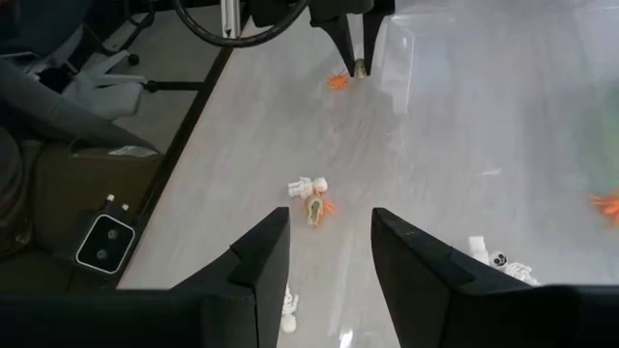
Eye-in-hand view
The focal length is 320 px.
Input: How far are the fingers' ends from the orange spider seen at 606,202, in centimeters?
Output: 24
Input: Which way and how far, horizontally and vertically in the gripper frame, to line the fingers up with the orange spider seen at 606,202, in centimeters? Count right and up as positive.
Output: 21, -5
